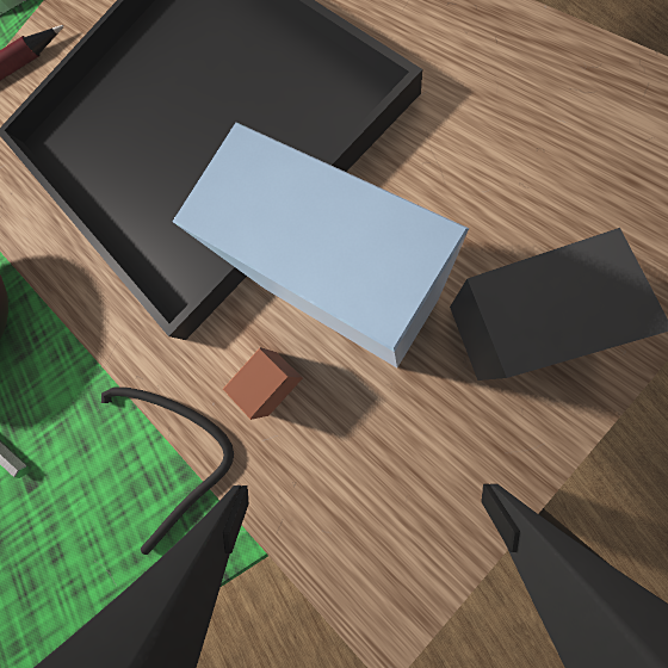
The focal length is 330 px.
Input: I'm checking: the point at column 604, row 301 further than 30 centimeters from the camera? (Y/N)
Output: N
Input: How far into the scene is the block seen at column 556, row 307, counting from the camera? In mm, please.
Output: It's about 131 millimeters away.
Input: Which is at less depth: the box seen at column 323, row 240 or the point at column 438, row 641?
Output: The box seen at column 323, row 240 is closer.
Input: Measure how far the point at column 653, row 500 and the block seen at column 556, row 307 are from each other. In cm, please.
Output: It's about 119.3 centimeters.
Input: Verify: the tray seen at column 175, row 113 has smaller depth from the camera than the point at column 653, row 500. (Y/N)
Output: Y
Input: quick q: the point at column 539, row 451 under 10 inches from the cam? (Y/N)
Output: Y
